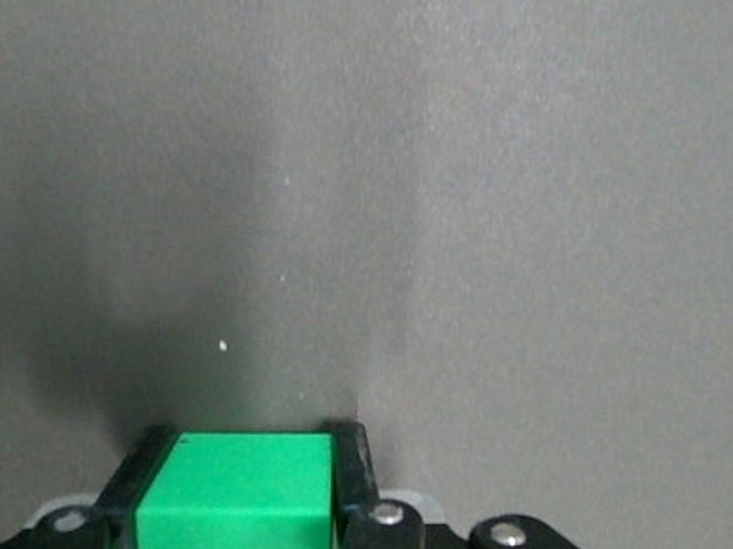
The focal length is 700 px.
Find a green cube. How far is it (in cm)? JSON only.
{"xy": [233, 517], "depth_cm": 12.3}
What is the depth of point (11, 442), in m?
0.15
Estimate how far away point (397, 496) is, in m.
0.15
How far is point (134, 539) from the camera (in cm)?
12.4
